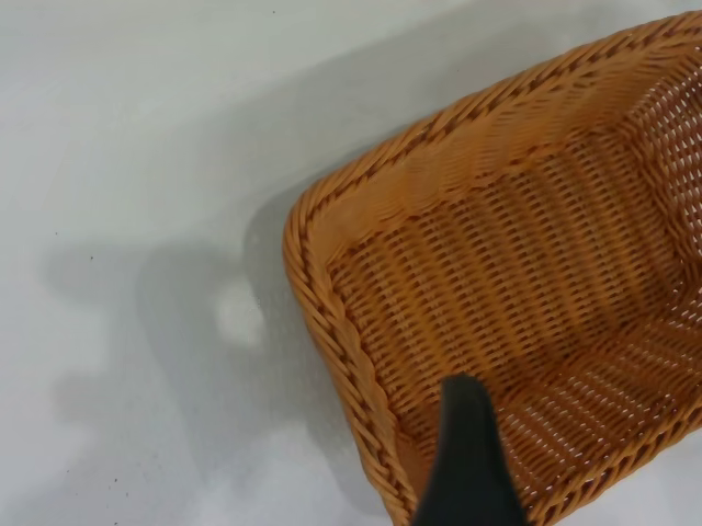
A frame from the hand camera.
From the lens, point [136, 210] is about thirty-eight centimetres away.
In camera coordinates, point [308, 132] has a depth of forty-one centimetres.
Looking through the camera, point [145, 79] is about thirty-eight centimetres away.
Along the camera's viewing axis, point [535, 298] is forty-three centimetres out.
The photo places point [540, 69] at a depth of thirty-six centimetres.
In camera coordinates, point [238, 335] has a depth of thirty-nine centimetres.
